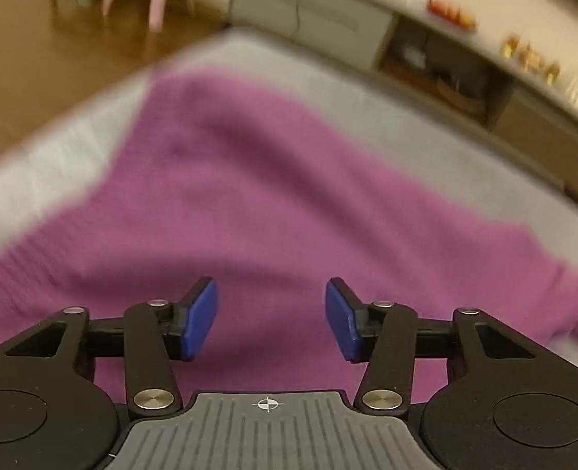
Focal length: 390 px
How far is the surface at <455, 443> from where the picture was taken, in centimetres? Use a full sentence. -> In camera coordinates, the surface at <455, 443> has a depth of 5.4 cm.
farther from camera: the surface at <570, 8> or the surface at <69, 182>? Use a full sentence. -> Given the surface at <570, 8> and the surface at <69, 182>, the farther one from the lens is the surface at <570, 8>.
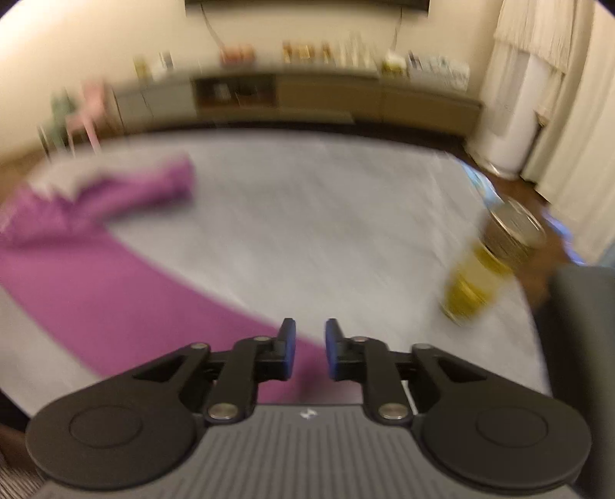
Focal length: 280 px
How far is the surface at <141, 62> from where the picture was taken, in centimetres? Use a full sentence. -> In camera coordinates, the surface at <141, 62> has a depth of 139.4 cm.
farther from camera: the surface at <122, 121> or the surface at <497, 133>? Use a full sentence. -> Given the surface at <122, 121> and the surface at <497, 133>, the farther one from the lens is the surface at <122, 121>.
